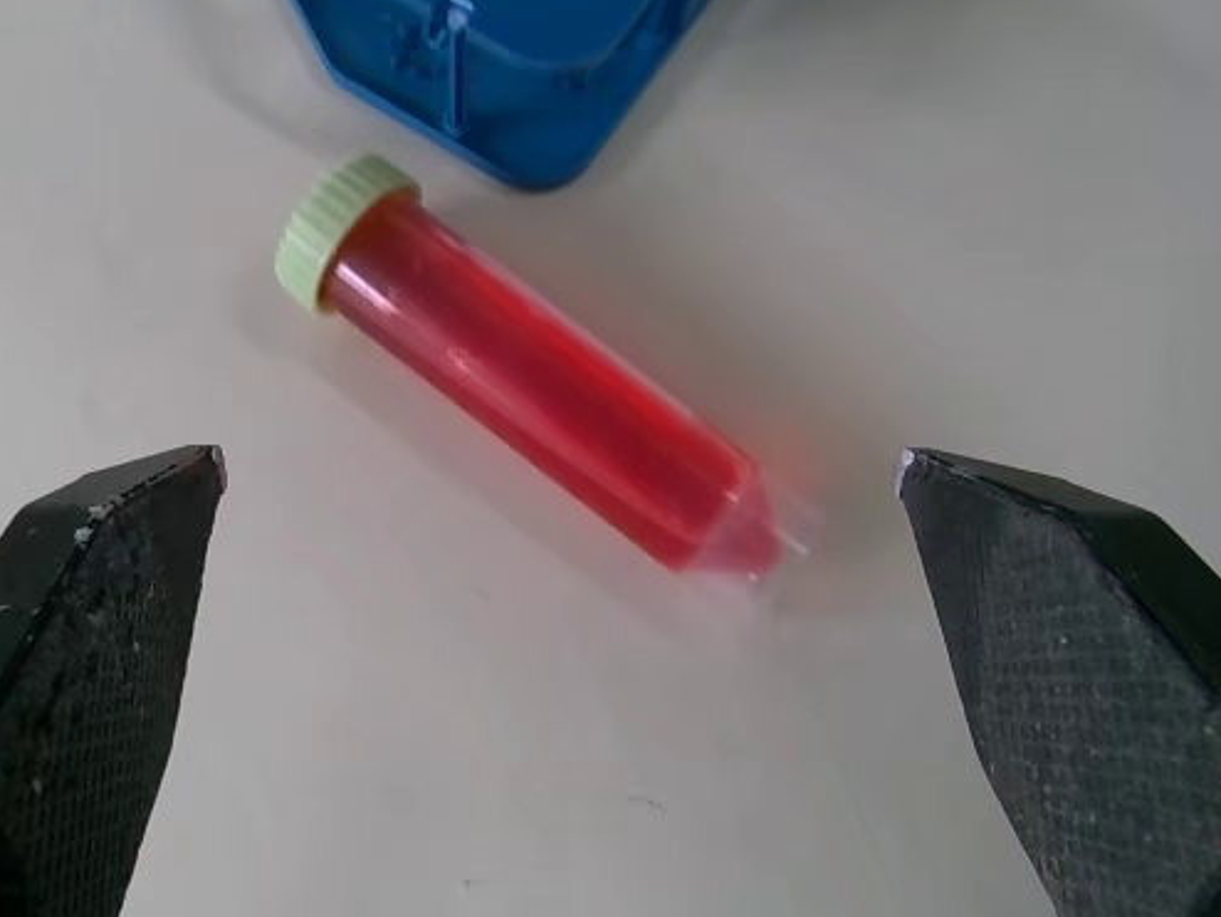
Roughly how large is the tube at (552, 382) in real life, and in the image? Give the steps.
True size ≈ 11.3 cm
Endpoints: (303, 203), (784, 550)
Size in pixels = √((784 - 303)² + (550 - 203)²) = 593 px
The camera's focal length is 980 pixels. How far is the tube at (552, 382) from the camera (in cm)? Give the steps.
Depth = focal length × true size / size in pixels = 980 × 11.3 / 593 = 18.7 cm
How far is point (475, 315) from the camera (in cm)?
19.1
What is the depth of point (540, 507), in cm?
19.8
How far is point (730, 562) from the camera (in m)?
0.18
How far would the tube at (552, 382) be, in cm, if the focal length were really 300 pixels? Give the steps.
Depth = focal length × true size / size in pixels = 300 × 11.3 / 593 = 5.7 cm
